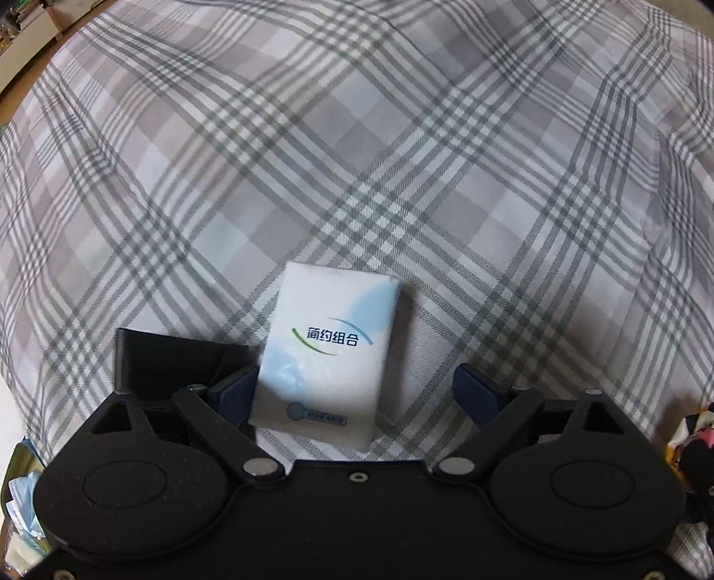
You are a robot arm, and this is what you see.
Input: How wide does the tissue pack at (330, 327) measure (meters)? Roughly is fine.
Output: Around 0.05 m, I'd say.
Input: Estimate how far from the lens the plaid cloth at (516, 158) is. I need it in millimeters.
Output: 179 mm from the camera.
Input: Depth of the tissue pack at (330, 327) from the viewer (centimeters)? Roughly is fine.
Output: Depth: 13 cm.
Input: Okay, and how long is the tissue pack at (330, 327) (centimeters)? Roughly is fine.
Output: Around 7 cm, longest side.
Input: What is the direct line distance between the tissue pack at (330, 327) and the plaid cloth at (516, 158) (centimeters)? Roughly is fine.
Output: Approximately 15 cm.
